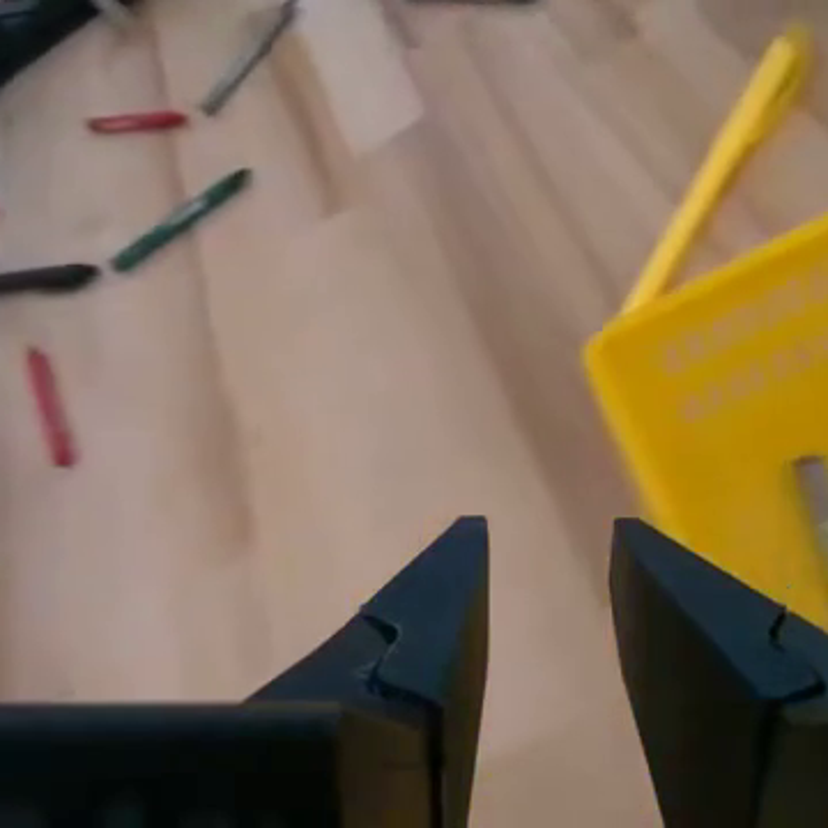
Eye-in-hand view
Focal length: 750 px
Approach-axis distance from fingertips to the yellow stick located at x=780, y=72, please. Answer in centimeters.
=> 20.0
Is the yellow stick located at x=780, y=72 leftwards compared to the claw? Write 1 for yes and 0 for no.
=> 0
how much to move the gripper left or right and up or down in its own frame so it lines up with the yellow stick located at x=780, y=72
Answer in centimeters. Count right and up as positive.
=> (9.4, 7.8)
